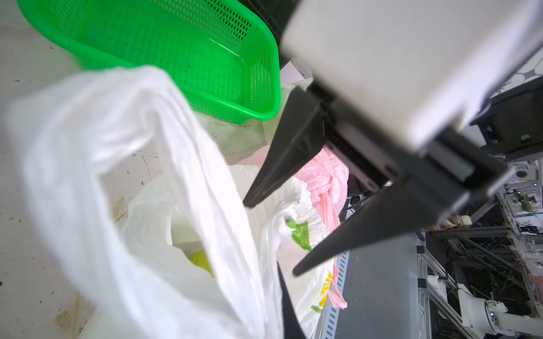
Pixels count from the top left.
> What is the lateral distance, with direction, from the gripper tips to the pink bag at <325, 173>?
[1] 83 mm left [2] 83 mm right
2
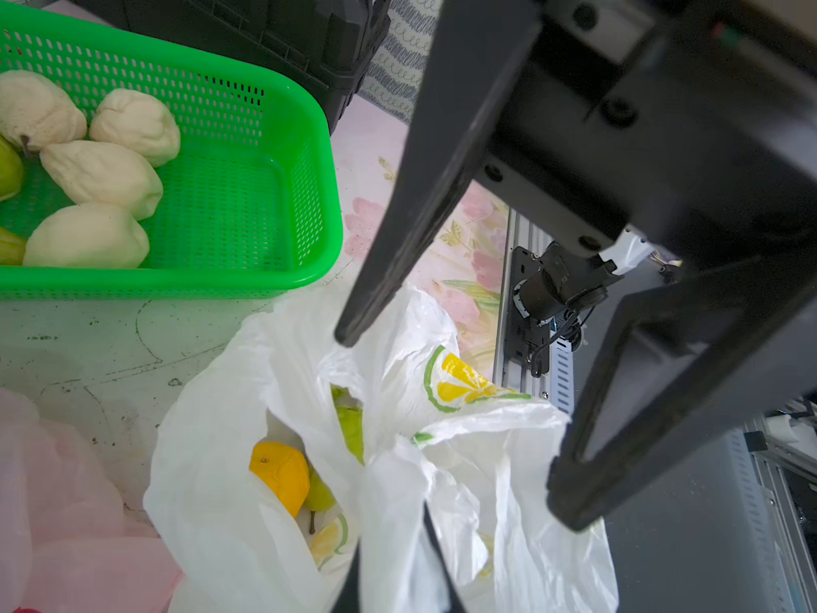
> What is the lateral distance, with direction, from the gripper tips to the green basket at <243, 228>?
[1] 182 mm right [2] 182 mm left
2
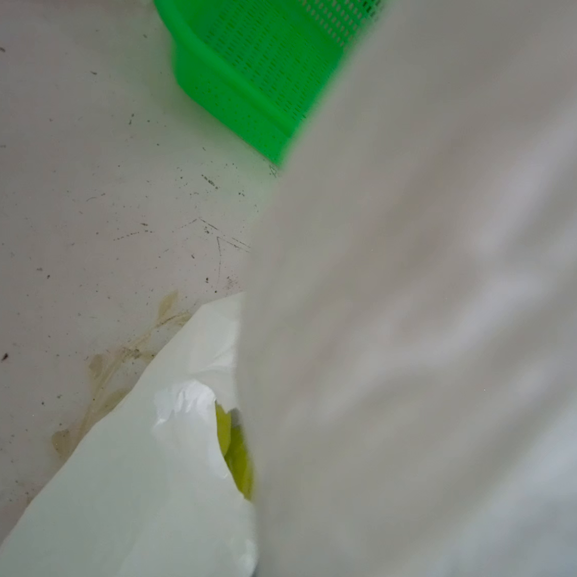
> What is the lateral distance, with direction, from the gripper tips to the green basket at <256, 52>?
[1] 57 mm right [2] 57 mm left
2
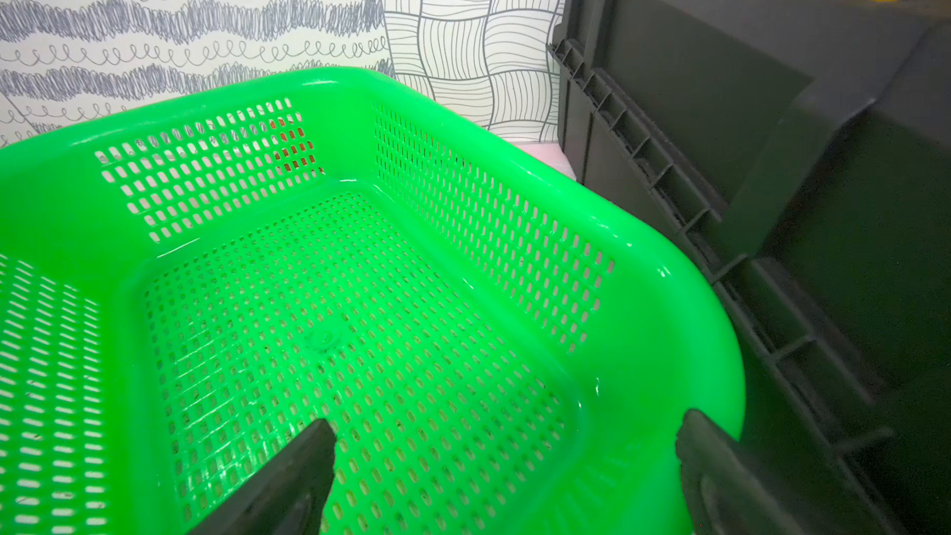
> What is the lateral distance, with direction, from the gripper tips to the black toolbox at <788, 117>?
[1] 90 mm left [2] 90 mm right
2
